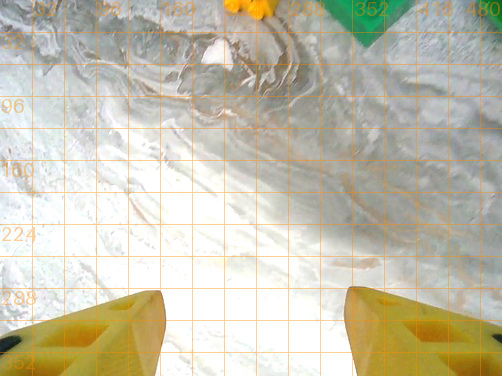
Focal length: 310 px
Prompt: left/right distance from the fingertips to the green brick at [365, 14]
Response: 5.6 cm right

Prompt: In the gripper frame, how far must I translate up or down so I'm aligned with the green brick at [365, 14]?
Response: 8.6 cm up

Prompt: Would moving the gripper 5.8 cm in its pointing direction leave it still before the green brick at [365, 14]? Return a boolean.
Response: True

